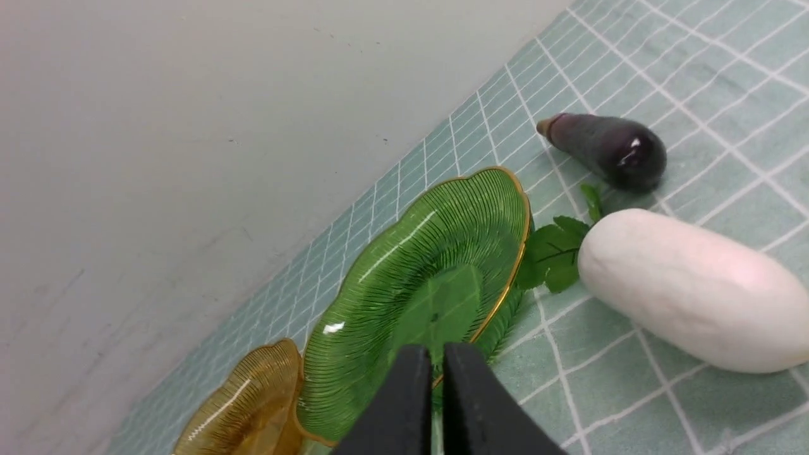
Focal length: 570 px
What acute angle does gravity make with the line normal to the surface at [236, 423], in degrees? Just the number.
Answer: 42
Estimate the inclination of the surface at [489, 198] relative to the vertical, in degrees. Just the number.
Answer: 40
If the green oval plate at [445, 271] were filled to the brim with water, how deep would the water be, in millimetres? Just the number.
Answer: 40
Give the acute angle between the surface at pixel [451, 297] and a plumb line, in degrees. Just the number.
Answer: 89
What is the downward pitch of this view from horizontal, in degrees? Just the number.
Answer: 20
